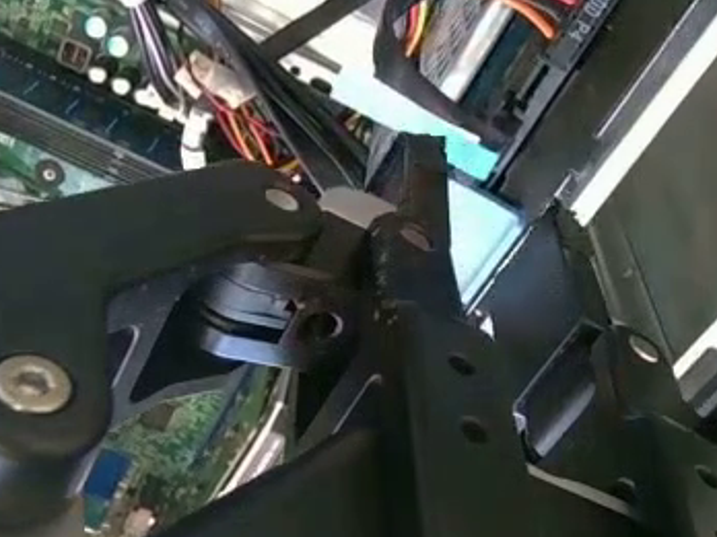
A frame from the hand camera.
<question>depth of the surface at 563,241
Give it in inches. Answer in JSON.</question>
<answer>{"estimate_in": 5.6}</answer>
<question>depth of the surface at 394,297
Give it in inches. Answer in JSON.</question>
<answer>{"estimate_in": 4.0}</answer>
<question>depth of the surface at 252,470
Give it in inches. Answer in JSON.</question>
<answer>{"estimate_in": 13.1}</answer>
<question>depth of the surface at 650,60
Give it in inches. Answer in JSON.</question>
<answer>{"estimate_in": 6.4}</answer>
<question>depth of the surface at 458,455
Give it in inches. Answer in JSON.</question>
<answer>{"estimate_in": 3.0}</answer>
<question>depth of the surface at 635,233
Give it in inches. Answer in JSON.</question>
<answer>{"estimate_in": 11.1}</answer>
